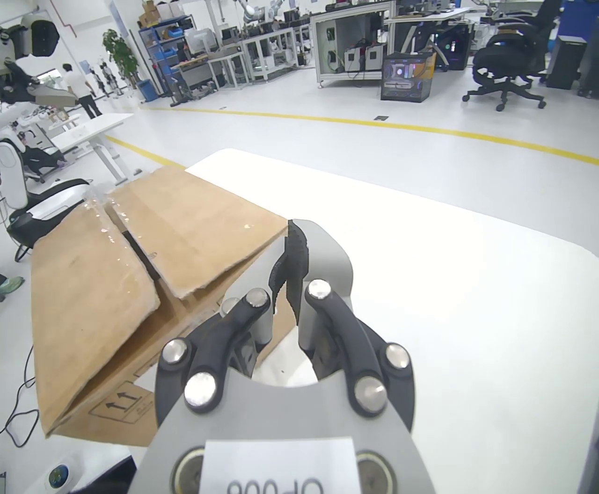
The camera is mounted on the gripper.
closest to lens, the spot at (433, 14) or the spot at (142, 226):
spot at (142, 226)
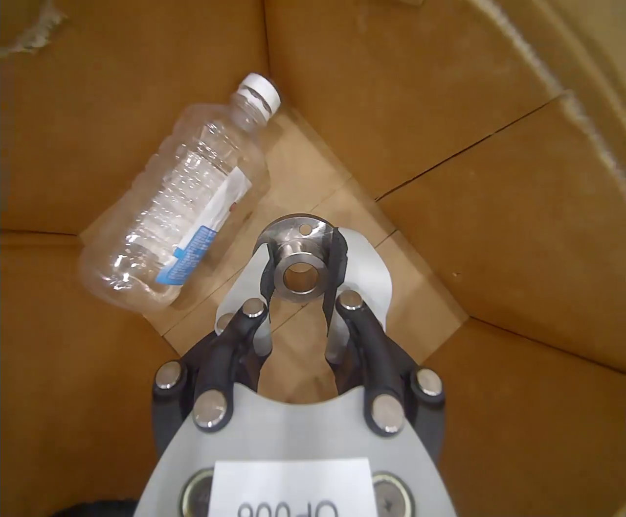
closest to lens, the spot at (95, 375) or the spot at (83, 479):
spot at (83, 479)
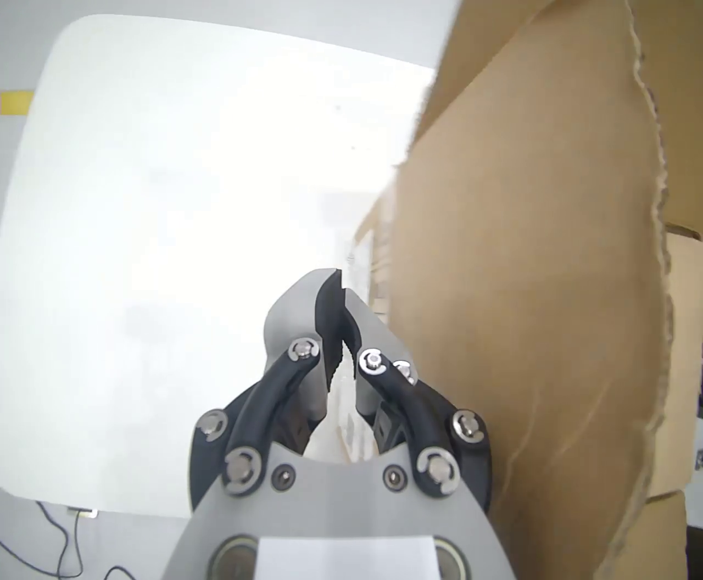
closest to lens, the like white label near (344, 558) or the spot at (291, 377):
like white label near (344, 558)
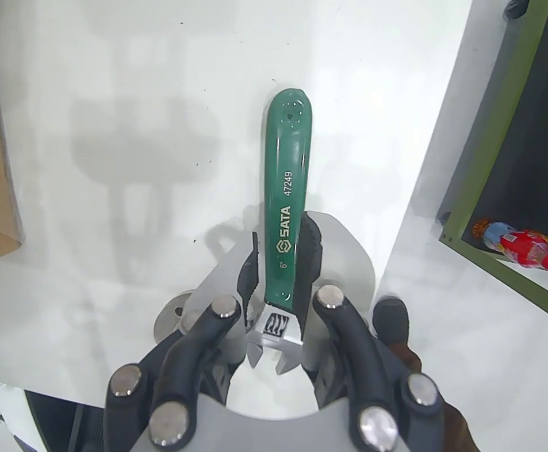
closest to lens, the red-labelled bottle near (525, 242) or the adjustable wrench near (286, 186):
adjustable wrench
